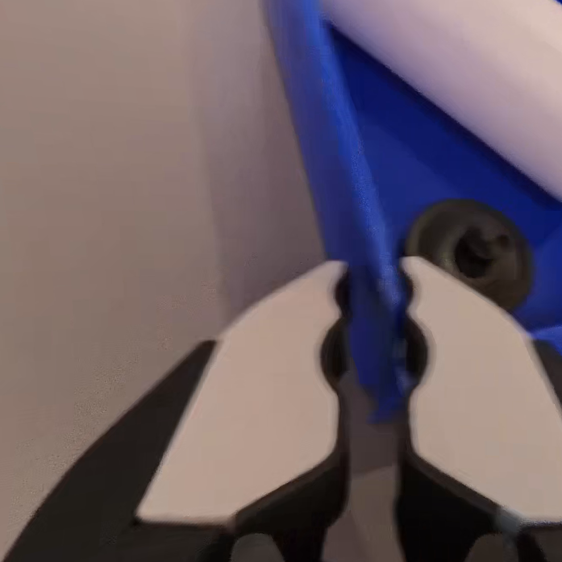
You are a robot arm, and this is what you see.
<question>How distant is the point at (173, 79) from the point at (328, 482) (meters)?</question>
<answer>~0.248 m</answer>
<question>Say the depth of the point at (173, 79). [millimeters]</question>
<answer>~267 mm</answer>
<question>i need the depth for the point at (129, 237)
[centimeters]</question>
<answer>~22.4 cm</answer>
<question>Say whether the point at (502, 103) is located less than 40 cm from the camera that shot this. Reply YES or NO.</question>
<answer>YES</answer>
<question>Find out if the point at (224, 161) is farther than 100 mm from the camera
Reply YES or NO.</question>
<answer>YES</answer>
